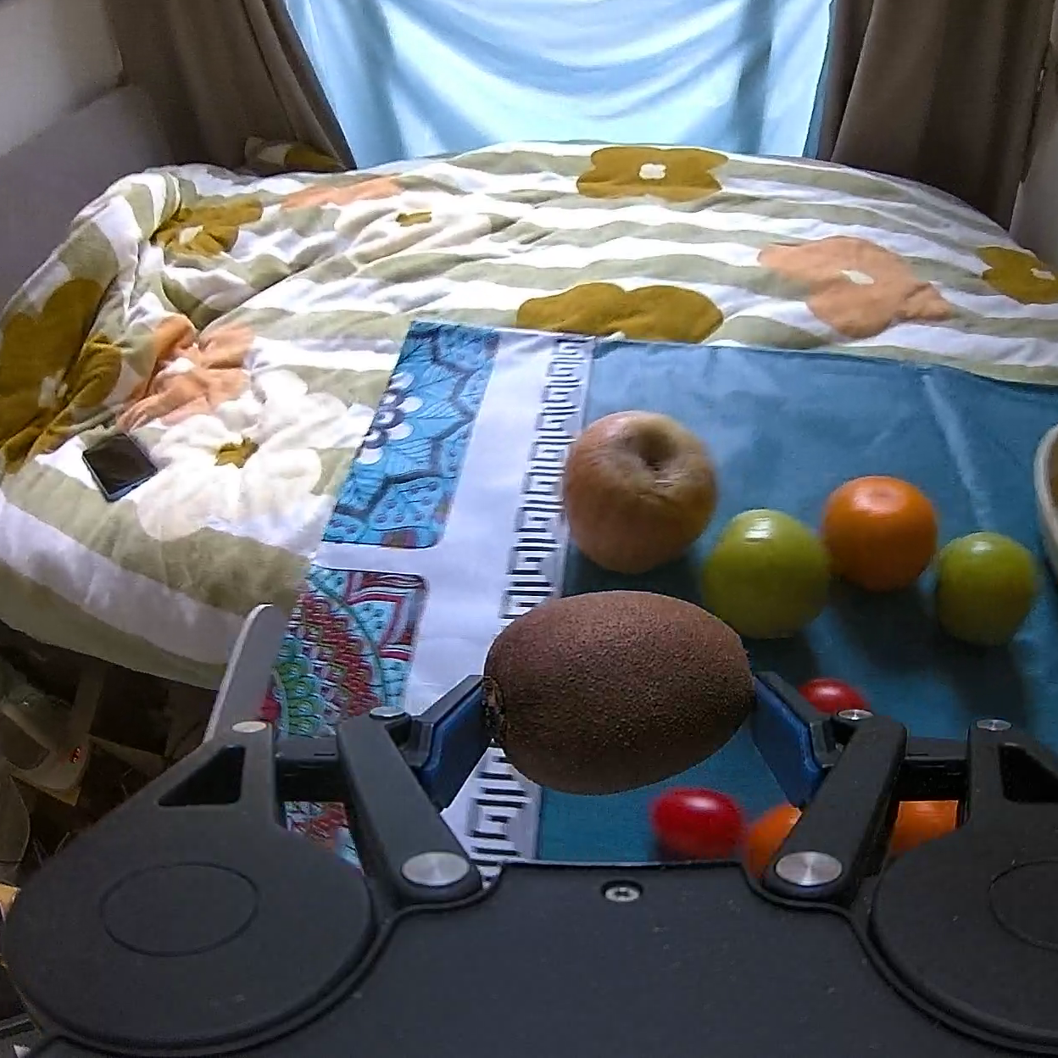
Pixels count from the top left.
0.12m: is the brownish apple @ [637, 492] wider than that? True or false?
false

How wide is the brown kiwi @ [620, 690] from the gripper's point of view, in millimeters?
approximately 59mm

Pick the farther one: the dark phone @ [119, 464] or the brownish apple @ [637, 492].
the dark phone

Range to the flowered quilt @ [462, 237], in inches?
approximately 35.7in

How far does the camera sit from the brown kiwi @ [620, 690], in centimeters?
approximately 12.5cm

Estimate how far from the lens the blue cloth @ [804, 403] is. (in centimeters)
approximately 38.5cm

